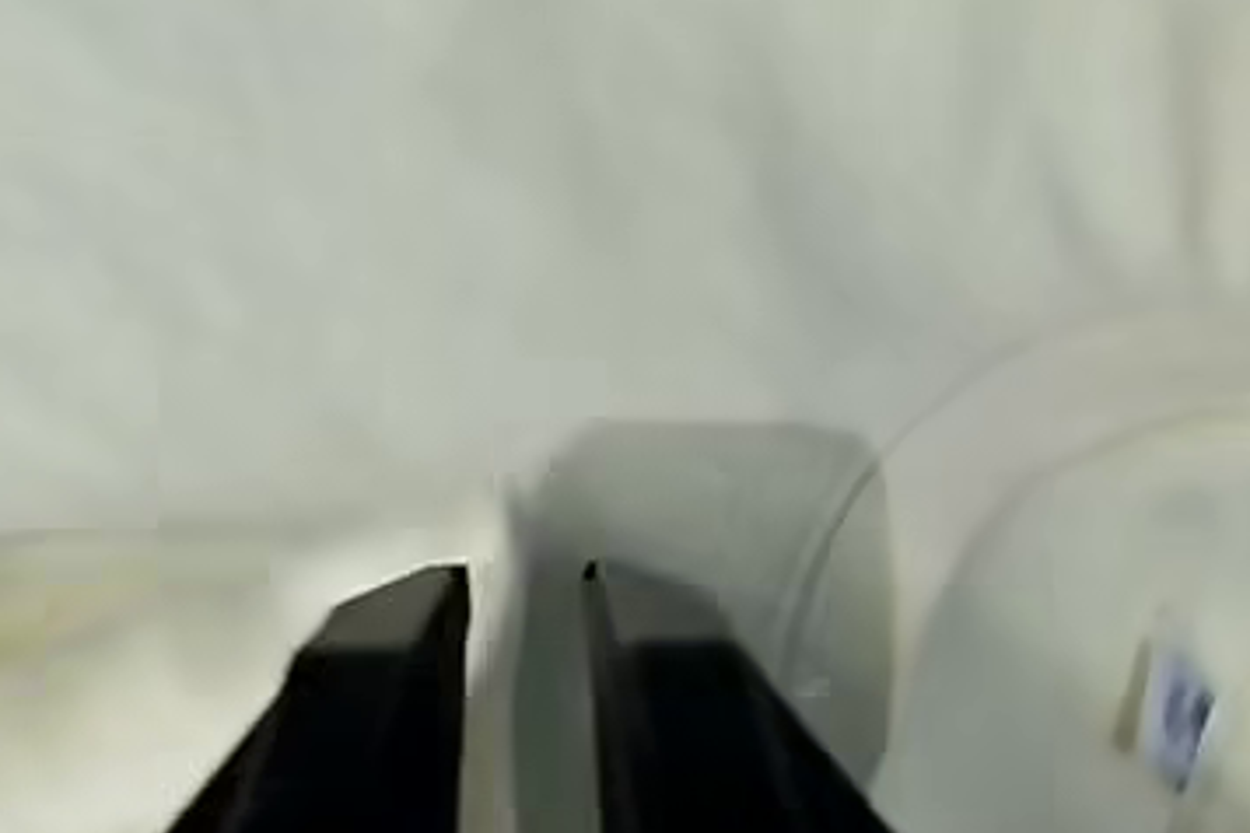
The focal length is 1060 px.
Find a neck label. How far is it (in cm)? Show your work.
Location: (1171, 715)
Opposite edges: (1164, 783), (1184, 648)
Size in pixels = √((1184 − 1164)² + (783 − 648)²) = 136 px
Actual size ≈ 1.8 cm
Depth = focal length × actual size / size in pixels = 1060 × 1.8 / 136 = 14.0 cm
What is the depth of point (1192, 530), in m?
0.143
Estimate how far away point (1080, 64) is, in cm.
17.4
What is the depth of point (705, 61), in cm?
16.3
